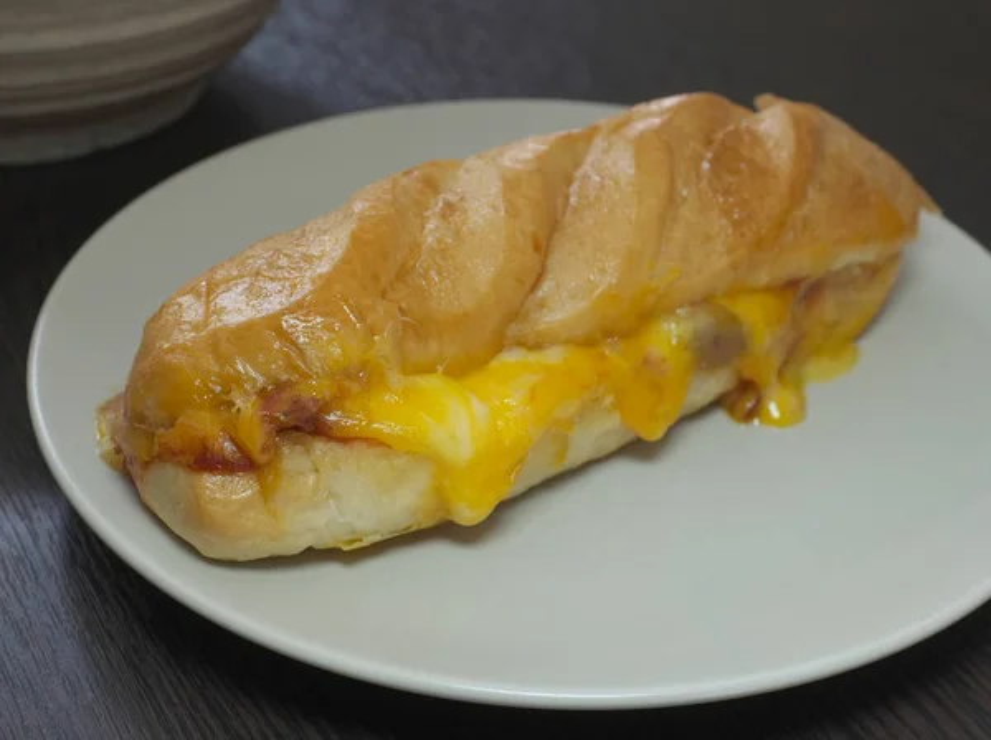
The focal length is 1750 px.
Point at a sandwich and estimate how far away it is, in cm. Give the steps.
Location: (512, 324)
Edges: (109, 463), (915, 185)
Size in the image = √((915 - 109)² + (463 - 185)²) = 853 px
True size ≈ 18.0 cm
Distance = focal length × true size / size in the image = 1750 × 18.0 / 853 = 36.9 cm
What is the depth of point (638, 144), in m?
0.394
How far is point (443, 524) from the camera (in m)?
0.364
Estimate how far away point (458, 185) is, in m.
0.390
